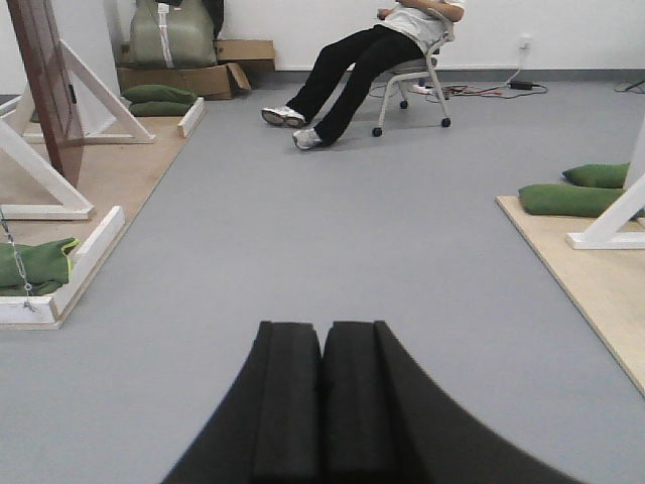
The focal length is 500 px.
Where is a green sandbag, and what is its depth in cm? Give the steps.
Position in the image: (36, 264)
Edges: (40, 244), (40, 294)
Size in pixels = 294 − 244 = 50 px
Real size ≈ 15.6 cm
Distance = focal length × real size ÷ size in pixels = 500 × 15.6 ÷ 50 = 156.0 cm
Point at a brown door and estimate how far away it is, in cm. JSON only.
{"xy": [44, 87], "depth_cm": 198.9}
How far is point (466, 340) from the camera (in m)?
1.438
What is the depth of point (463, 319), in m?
1.520
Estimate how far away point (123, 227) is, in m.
2.009
